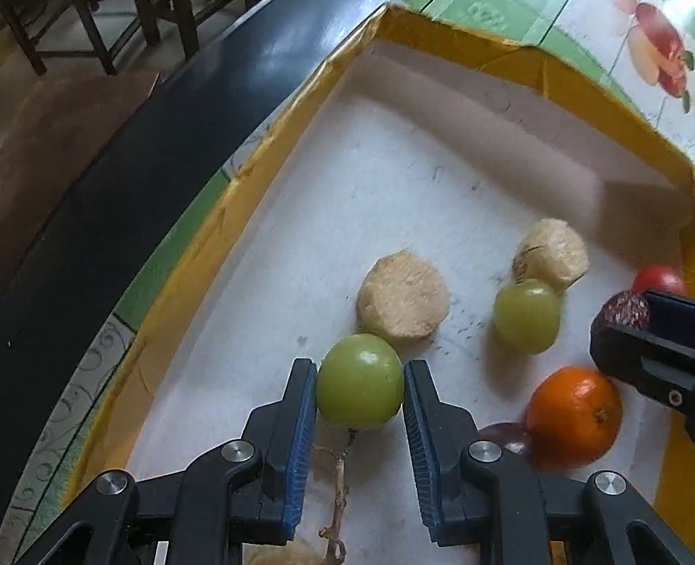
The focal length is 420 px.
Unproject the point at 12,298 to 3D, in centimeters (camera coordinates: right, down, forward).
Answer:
(-13.9, 0.7, 13.3)

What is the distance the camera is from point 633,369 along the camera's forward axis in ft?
0.370

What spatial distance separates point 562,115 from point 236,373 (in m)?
0.169

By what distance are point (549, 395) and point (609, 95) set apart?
12.4cm

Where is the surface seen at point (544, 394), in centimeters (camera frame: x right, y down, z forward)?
(6.6, 3.8, 12.6)

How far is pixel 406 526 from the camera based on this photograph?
12.3 cm

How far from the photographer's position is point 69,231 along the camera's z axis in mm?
144

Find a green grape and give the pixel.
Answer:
[361,390]

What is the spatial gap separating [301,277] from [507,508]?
99 mm

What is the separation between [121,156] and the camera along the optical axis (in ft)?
0.514

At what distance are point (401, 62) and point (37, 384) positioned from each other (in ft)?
0.667

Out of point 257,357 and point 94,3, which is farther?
point 94,3

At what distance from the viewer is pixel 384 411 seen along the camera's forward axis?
112mm

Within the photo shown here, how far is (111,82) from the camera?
50.9 cm

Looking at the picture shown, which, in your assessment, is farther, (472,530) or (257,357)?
(257,357)

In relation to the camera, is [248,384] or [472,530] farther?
[248,384]

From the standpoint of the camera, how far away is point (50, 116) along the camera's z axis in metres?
0.482

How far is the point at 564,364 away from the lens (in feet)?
0.487

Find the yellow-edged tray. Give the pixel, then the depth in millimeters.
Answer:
(576, 86), 142 millimeters
